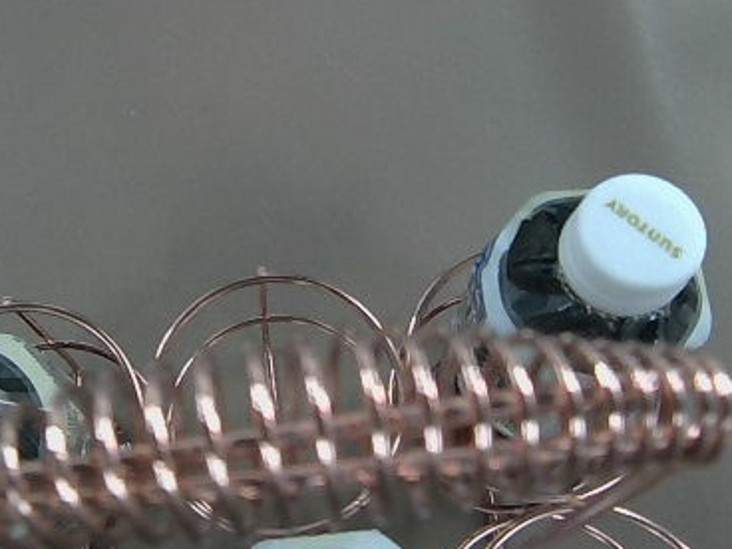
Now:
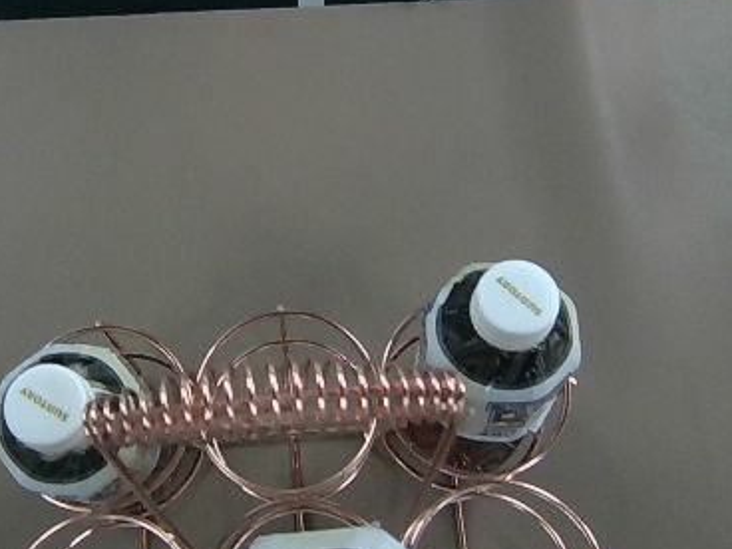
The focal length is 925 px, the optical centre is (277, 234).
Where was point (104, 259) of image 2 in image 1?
[24, 220]
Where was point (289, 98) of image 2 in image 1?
[254, 8]
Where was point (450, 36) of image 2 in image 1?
out of view
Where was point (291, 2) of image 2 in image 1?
out of view
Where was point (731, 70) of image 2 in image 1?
out of view
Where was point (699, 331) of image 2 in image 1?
out of view
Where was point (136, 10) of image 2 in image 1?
out of view
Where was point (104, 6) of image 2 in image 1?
out of view
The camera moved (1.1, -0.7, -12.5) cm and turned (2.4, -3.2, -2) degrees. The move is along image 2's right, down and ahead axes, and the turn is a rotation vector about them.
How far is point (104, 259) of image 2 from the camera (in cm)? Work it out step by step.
Same point in image 1: (24, 220)
Lens distortion: small
Without the rotation = (24, 220) rotated by (-2.4, 3.2, 2) degrees = (79, 251)
Parallax in x = 79 - 104 = -25 px
Pixels from centre = 79 - 277 = -198 px
Depth = (focal length × move right - pixels from centre × move ahead) / parallax = (925 × 1.1 - (-198) × (-12.5)) / (-25) = (1017.5 - 2475) / (-25) = -1457.5 / (-25) = 58.3 cm
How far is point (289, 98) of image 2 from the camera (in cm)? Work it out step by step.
Same point in image 1: (254, 8)
Lens distortion: small
Without the rotation = (254, 8) rotated by (-2.4, 3.2, 2) degrees = (313, 49)
Parallax in y = 49 - 98 = -49 px
Pixels from centre = 49 - 234 = -185 px
Depth = (focal length × move down - pixels from centre × move ahead) / parallax = (925 × (-0.7) - (-185) × (-12.5)) / (-49) = (-647.5 - 2312.5) / (-49) = -2960 / (-49) = 60.4 cm
